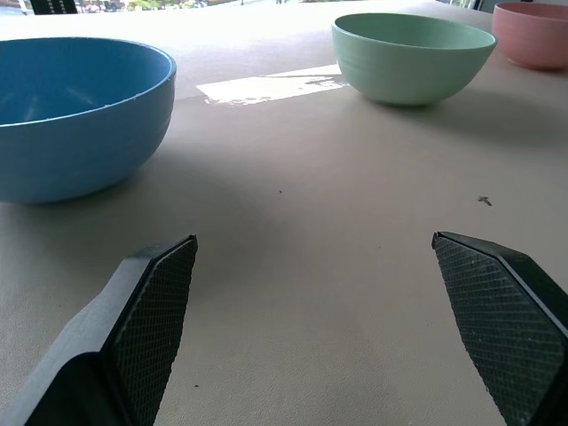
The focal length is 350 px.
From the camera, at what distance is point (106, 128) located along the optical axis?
0.15 metres

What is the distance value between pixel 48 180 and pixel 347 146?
0.602ft

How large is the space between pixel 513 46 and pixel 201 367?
0.48m

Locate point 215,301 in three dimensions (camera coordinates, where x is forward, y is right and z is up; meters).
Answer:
(0.146, -0.029, -0.037)

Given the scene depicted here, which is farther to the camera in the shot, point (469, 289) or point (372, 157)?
point (372, 157)

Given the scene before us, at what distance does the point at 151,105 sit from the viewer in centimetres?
16.2

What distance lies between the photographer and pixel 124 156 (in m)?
0.17

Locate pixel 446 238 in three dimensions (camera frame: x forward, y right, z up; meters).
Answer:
(0.097, 0.045, -0.007)

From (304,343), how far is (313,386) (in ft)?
0.05

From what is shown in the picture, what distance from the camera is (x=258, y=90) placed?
0.33 m

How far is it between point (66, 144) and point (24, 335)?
0.08 m

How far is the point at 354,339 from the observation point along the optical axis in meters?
0.14

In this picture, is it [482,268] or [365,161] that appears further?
[365,161]

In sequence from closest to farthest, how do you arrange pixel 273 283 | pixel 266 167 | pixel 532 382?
pixel 532 382 < pixel 273 283 < pixel 266 167

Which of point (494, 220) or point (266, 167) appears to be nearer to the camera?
point (494, 220)

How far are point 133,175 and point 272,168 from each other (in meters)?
0.09

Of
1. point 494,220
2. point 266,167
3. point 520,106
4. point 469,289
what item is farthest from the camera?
point 520,106

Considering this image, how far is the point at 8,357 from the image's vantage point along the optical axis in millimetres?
124

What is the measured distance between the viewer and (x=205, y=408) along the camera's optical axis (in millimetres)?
113

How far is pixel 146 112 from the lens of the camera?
16.1 cm

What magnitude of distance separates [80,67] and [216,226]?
0.493 ft

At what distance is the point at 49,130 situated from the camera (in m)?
0.14

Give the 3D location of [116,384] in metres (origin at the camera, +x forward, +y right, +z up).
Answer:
(0.060, -0.029, -0.030)
